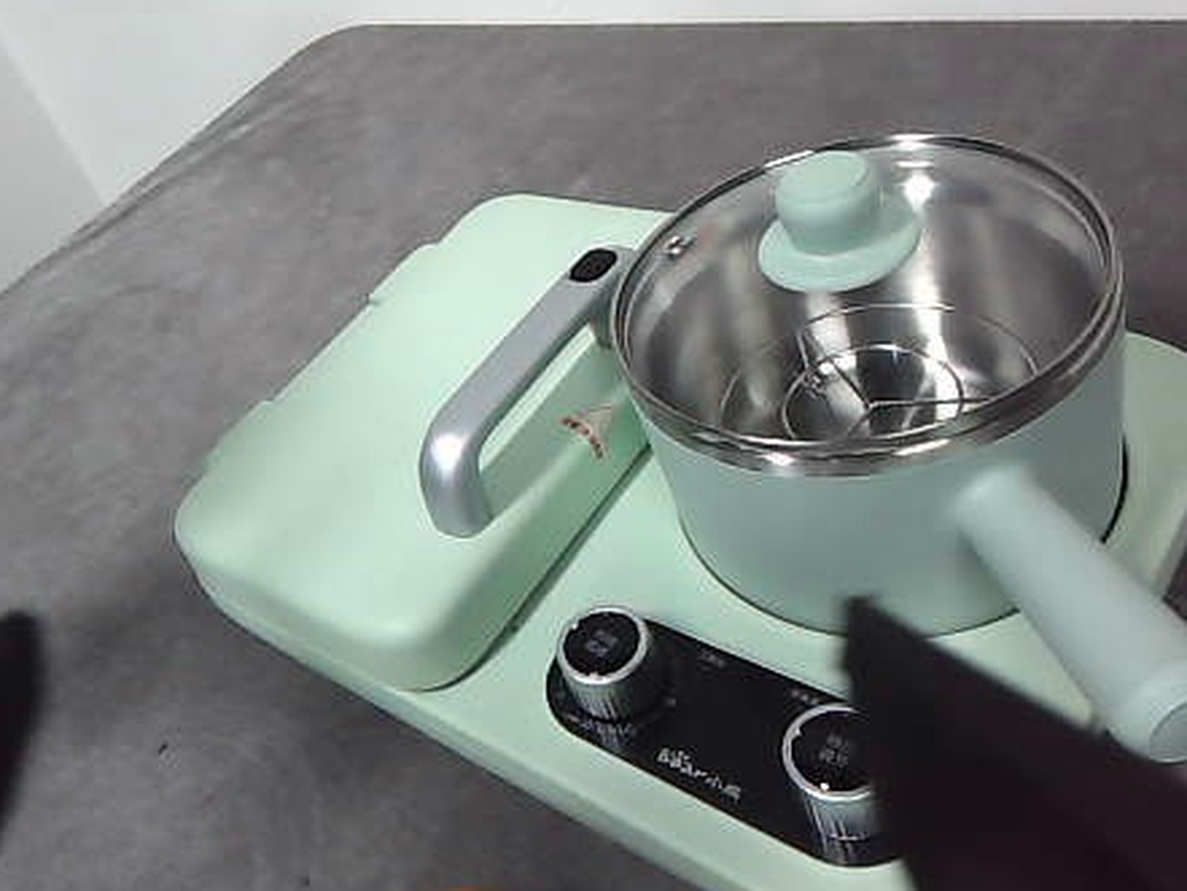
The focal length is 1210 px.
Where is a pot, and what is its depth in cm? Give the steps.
Position in the image: (868, 337)
Edges: (815, 626), (969, 142)
Span in pixels = √((969 − 815)² + (626 − 142)²) = 508 px
True span ≈ 17.5 cm
Distance = focal length × true span / span in pixels = 1210 × 17.5 / 508 = 41.7 cm
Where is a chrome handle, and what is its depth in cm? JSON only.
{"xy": [450, 467], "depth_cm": 44.1}
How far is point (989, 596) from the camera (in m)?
0.376
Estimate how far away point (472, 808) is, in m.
0.467
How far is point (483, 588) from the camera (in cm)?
44.2
